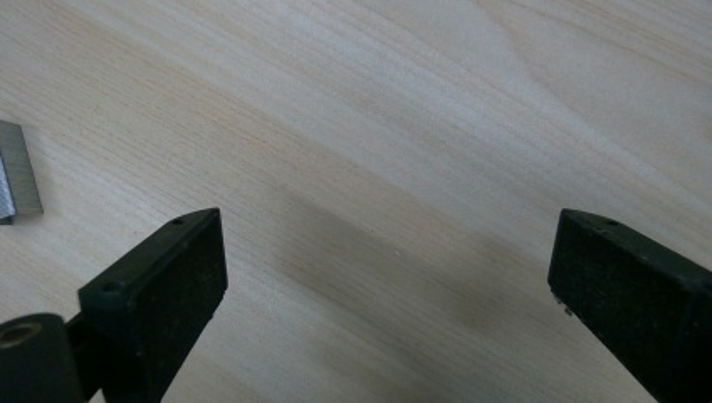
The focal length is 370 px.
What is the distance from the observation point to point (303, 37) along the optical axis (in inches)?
4.91

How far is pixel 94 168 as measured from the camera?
128 millimetres

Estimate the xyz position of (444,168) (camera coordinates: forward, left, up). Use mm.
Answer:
(119, -29, 11)

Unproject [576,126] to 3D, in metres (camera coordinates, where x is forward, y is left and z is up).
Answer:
(0.116, -0.071, 0.024)

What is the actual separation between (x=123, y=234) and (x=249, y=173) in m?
0.049

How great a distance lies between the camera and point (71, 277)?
12.6 centimetres

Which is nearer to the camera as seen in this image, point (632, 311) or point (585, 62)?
point (632, 311)

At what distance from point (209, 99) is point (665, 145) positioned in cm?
15.0

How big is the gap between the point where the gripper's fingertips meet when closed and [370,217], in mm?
9

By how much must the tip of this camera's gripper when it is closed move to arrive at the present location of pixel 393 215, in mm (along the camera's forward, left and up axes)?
(7, -4, 4)

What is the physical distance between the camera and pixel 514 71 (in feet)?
0.389

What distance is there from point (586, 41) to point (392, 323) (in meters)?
0.111

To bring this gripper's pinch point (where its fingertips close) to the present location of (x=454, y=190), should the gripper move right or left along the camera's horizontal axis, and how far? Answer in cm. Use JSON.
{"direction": "right", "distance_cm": 2.3}

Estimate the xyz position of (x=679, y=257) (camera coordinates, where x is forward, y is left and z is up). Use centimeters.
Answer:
(6.7, -6.0, -1.0)

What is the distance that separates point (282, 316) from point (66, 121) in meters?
0.104

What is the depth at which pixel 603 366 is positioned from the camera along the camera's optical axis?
11.2 cm

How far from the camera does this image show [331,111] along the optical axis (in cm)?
12.3

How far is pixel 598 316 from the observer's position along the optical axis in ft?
0.252

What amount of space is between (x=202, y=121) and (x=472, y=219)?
0.097 m

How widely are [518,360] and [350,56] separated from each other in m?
0.113

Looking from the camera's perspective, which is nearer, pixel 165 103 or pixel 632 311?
pixel 632 311

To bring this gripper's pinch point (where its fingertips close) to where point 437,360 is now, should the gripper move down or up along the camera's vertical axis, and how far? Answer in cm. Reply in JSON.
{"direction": "down", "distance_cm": 4.2}

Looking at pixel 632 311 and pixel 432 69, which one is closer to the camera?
pixel 632 311

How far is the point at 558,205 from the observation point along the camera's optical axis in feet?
0.379

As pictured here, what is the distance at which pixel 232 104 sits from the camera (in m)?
0.125
